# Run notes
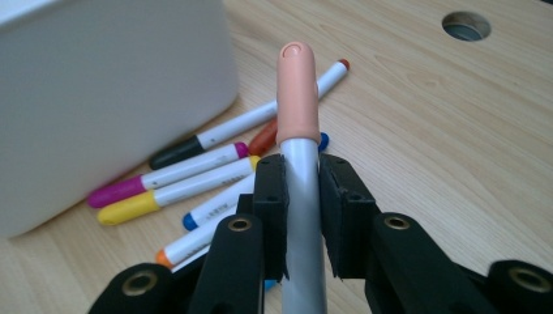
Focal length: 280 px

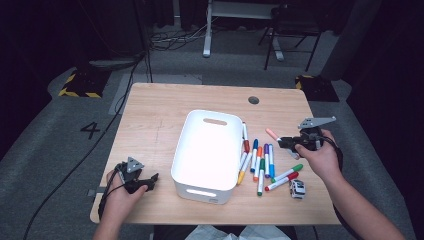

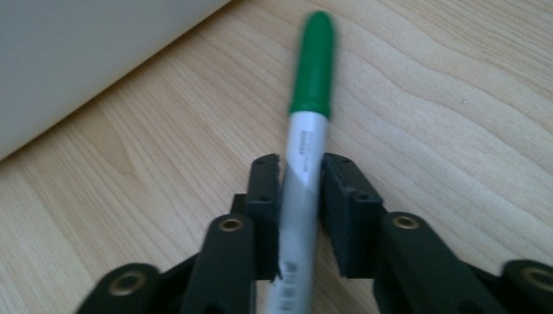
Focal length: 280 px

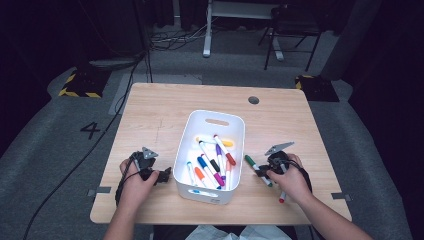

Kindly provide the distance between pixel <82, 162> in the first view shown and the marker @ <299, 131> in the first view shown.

about 6.6 in

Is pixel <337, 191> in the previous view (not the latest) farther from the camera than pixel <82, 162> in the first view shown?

no

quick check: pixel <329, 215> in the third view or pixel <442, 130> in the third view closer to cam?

pixel <329, 215> in the third view

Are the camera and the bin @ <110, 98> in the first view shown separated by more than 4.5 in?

yes

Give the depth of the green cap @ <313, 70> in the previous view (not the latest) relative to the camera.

about 3.9 in

